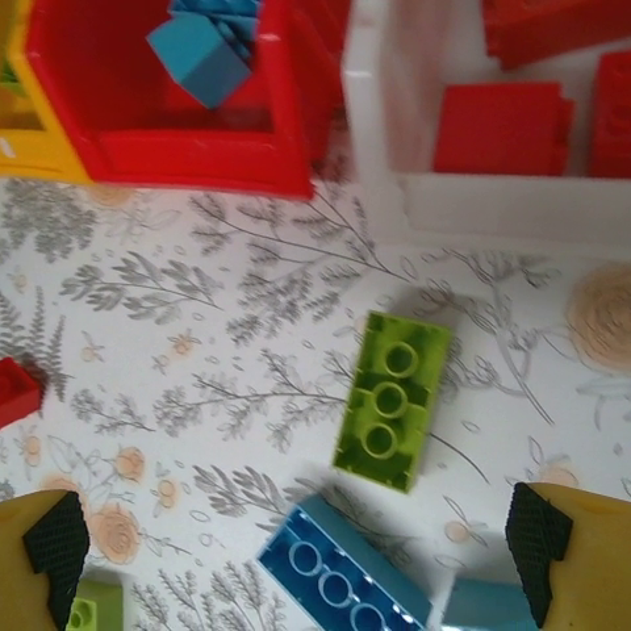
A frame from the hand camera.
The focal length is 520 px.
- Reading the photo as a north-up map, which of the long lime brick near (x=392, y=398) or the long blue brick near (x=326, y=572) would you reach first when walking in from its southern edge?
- the long blue brick
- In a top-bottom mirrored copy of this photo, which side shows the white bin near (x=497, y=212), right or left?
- right
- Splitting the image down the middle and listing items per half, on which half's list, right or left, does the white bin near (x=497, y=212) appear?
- right
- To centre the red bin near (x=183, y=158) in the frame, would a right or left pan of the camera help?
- left
